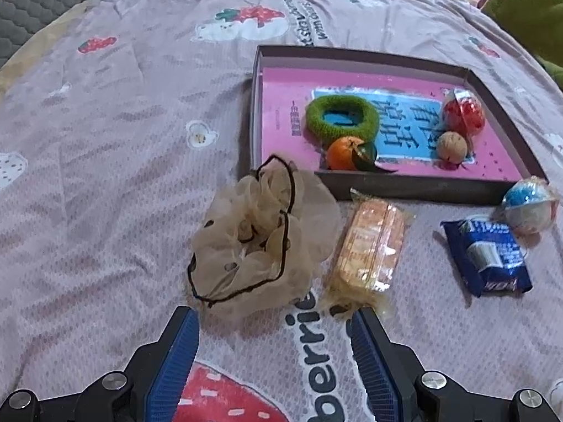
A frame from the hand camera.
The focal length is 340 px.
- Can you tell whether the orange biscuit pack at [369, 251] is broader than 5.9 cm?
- No.
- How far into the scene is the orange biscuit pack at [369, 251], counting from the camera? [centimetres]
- 21.5 cm.
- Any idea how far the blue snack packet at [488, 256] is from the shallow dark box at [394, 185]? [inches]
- 3.8 in.
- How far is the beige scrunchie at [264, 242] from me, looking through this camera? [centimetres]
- 21.8 cm.
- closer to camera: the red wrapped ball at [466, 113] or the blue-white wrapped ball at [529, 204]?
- The blue-white wrapped ball.
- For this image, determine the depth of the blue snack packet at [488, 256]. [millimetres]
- 209 mm.
